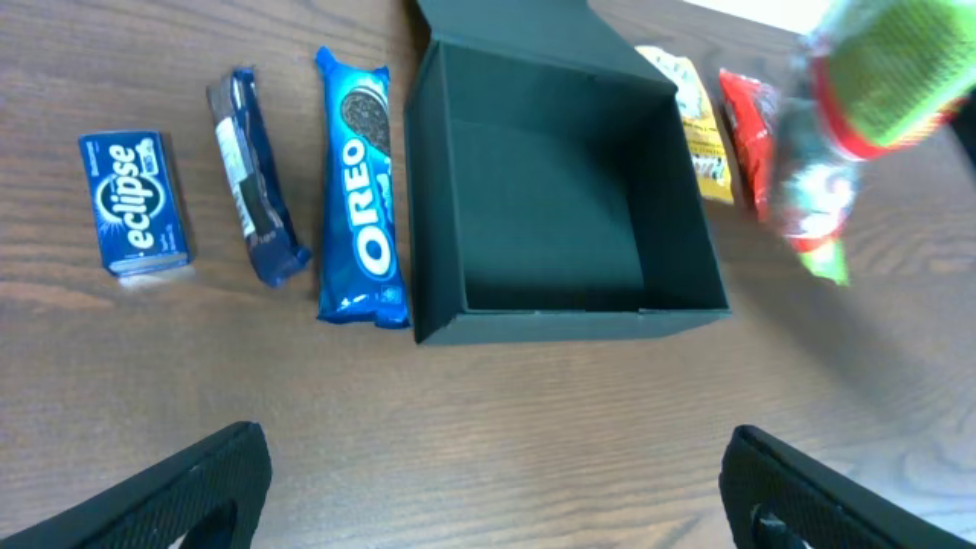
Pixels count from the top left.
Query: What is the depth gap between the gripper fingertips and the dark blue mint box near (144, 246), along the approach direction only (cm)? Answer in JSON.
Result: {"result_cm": 16.9}
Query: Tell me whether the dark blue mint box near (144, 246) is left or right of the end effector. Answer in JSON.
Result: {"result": "left"}
